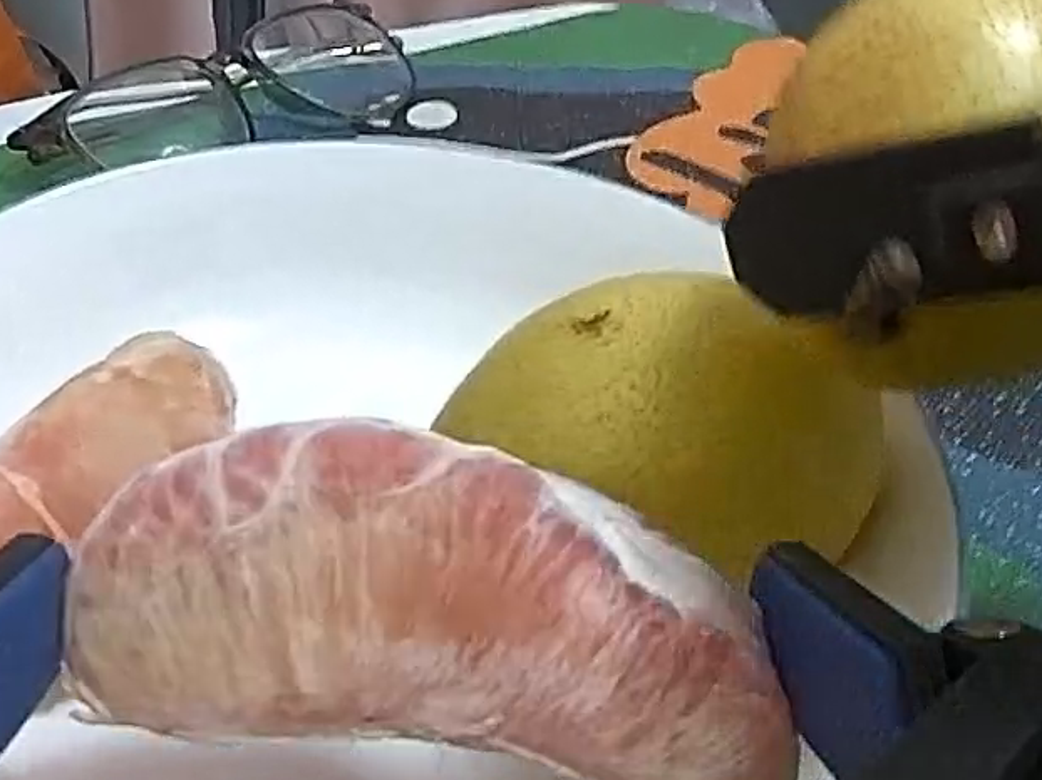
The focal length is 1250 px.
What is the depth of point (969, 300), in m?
0.120
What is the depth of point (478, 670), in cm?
12.9
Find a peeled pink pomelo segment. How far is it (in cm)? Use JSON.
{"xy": [295, 578], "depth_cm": 13.6}
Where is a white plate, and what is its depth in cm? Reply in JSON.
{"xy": [342, 275], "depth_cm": 27.5}
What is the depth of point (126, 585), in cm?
13.8
